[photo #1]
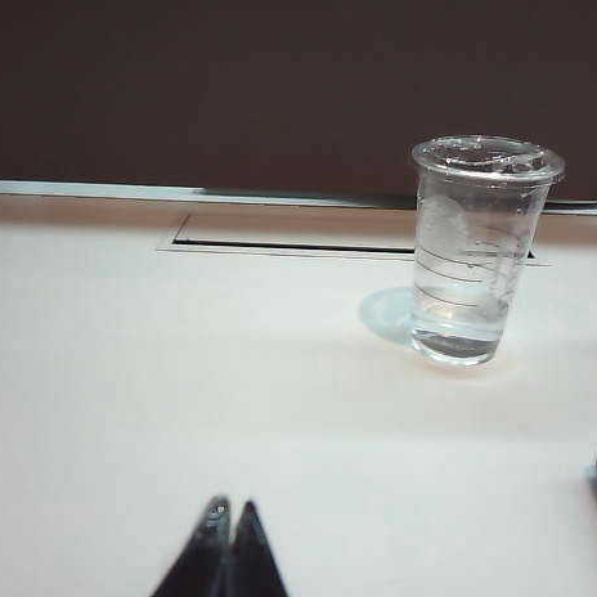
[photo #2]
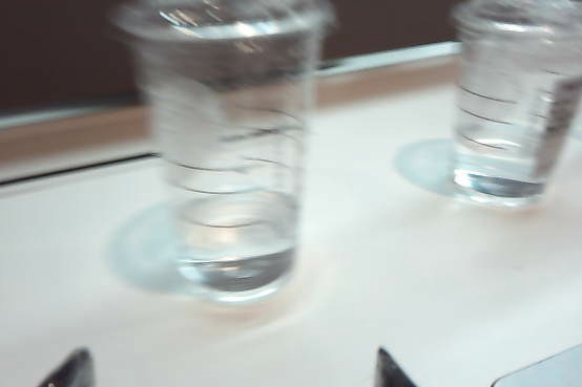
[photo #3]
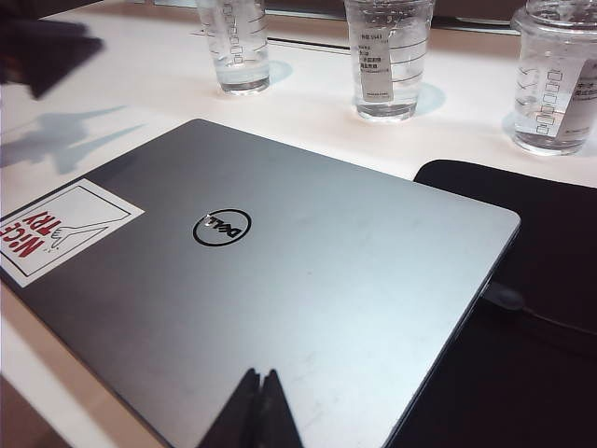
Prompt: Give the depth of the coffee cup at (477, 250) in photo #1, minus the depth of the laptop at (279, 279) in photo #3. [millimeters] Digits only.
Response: 138

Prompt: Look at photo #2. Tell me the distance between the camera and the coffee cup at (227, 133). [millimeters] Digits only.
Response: 204

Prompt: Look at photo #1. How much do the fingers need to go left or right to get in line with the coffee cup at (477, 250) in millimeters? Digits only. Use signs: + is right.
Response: 128

